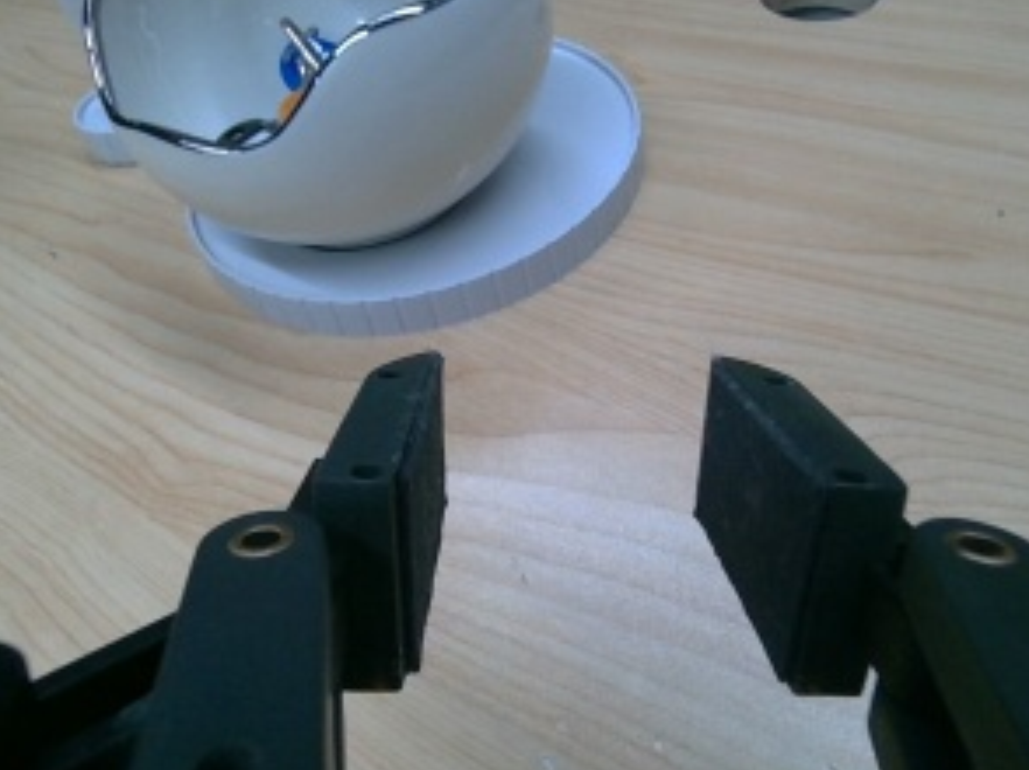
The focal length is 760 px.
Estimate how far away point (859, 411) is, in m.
0.196
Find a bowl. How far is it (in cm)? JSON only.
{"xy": [316, 96], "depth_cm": 17.6}
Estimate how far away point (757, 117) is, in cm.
28.2
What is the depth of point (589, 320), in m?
0.229
